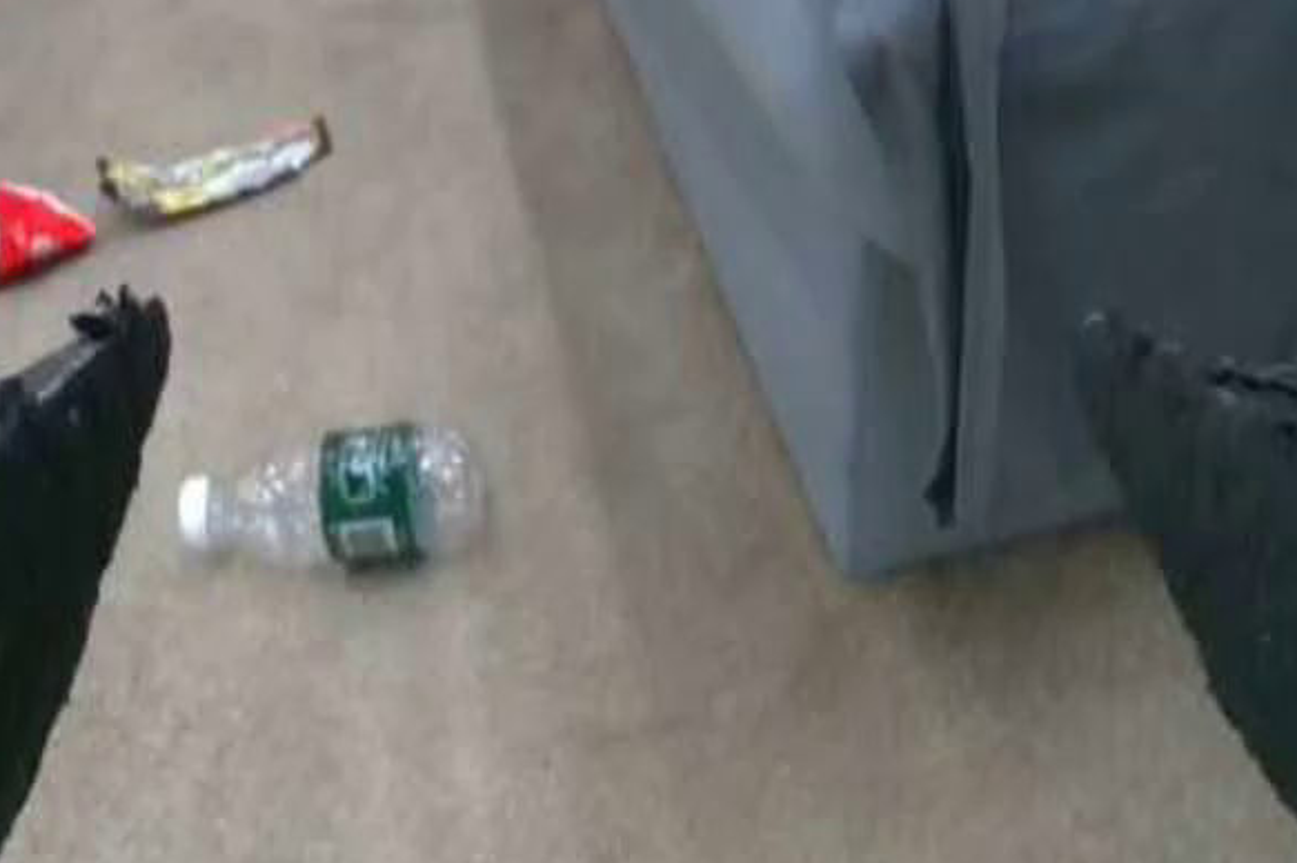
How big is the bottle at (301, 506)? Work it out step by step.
Actual size ≈ 18.1 cm
Edge pixels: (178, 522), (481, 484)
Size in pixels = √((481 - 178)² + (522 - 484)²) = 305 px
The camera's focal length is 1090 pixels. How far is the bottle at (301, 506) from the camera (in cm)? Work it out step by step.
Depth = focal length × actual size / size in pixels = 1090 × 18.1 / 305 = 64.7 cm
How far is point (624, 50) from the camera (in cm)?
102.2
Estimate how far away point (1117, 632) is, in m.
0.542
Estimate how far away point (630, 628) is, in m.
0.592
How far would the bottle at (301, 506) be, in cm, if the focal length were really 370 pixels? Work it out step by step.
Depth = focal length × actual size / size in pixels = 370 × 18.1 / 305 = 22.0 cm
